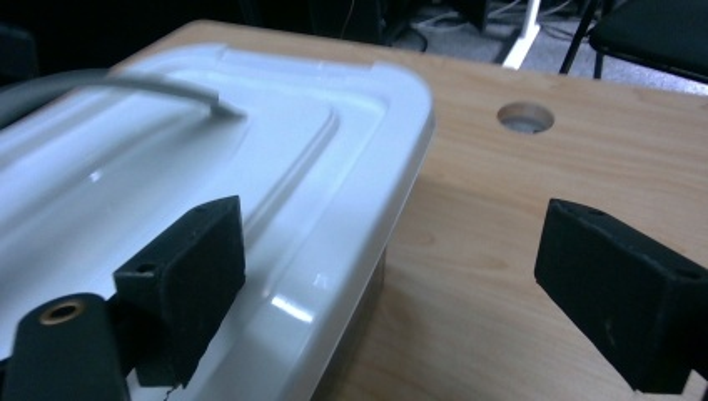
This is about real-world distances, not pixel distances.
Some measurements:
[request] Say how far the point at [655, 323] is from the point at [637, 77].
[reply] That's roughly 1711 mm.
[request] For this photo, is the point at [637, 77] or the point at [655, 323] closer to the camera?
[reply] Closer: the point at [655, 323]
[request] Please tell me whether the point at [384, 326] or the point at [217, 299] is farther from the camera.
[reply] It would be the point at [384, 326].
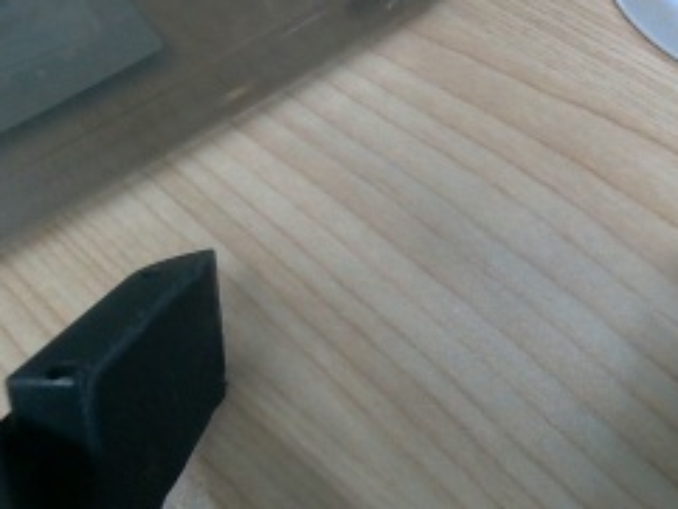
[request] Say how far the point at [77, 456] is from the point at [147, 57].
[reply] That's roughly 101 mm.
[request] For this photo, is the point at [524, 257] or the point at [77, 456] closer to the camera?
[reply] Closer: the point at [77, 456]
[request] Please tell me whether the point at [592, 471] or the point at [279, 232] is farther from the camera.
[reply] It would be the point at [279, 232].
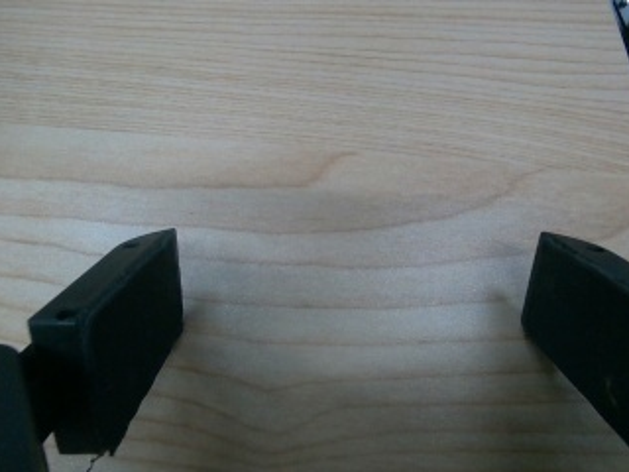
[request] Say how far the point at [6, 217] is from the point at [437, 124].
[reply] That's roughly 124 mm.
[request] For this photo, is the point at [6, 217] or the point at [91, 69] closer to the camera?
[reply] Closer: the point at [6, 217]
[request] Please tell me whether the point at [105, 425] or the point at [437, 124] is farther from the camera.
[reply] It would be the point at [437, 124].
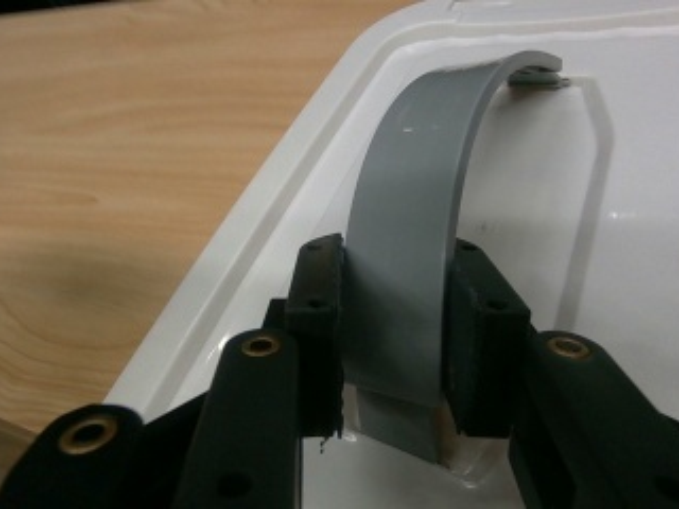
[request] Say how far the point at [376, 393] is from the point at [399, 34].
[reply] That's roughly 191 mm.
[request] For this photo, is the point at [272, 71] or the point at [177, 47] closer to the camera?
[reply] Closer: the point at [272, 71]
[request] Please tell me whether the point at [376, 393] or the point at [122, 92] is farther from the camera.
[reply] It would be the point at [122, 92].
